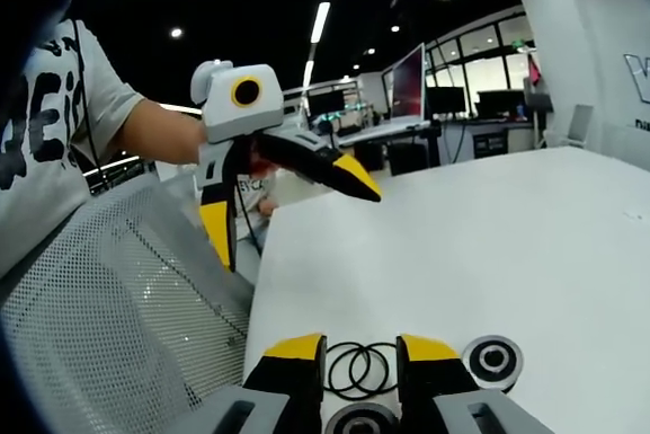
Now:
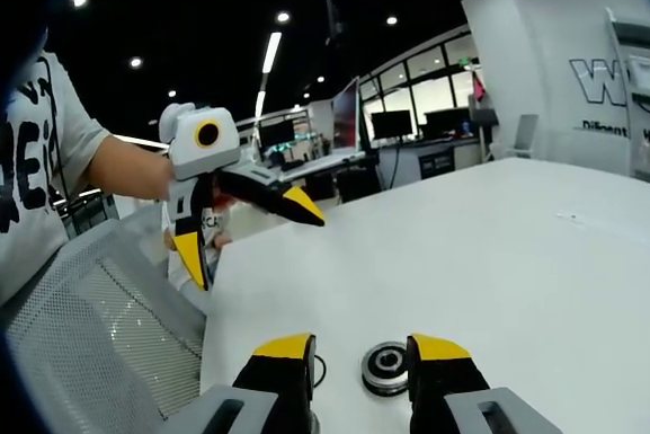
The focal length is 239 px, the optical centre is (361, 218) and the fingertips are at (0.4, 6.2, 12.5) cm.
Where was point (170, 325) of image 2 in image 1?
[209, 295]
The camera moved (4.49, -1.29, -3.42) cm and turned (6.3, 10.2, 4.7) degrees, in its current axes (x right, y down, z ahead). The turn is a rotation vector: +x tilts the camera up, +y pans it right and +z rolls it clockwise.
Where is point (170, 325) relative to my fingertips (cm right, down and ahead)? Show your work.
Match in image 1: (209, 295)
Lens distortion: too large to triangulate
Depth by eye: about 19.3 cm
Right of the camera: about -22.5 cm
Down from the camera: about 12.6 cm
Offset = (right, down, depth) - fingertips = (-22.5, 12.6, 19.3) - (0.4, 6.2, 12.5) = (-22.9, 6.4, 6.8) cm
Would the fingertips close on that exact spot? no
